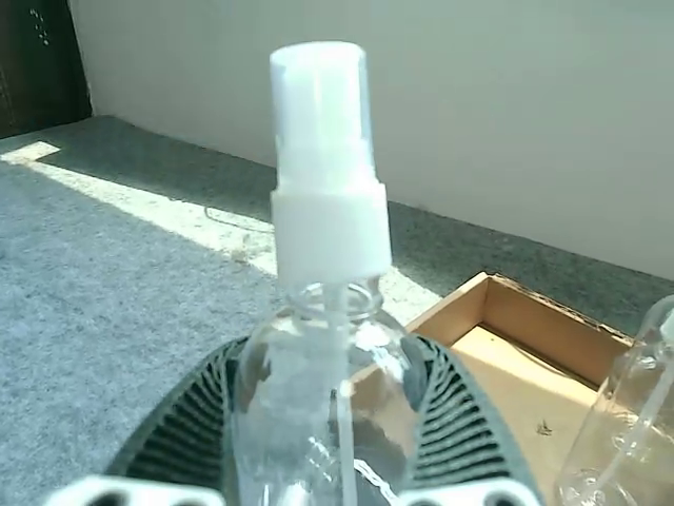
Between pixel <602, 72> and pixel <429, 199>, the one that comes first in depth is pixel <602, 72>.
The distance between the lens and pixel <91, 444> is 24.9 cm.
Pixel <349, 30> has a depth from the camera of 45.0 cm.
From the lens, pixel <398, 216> is about 48.2 cm away.
Along the camera's viewing axis, pixel <231, 18> is 50.9 cm out.
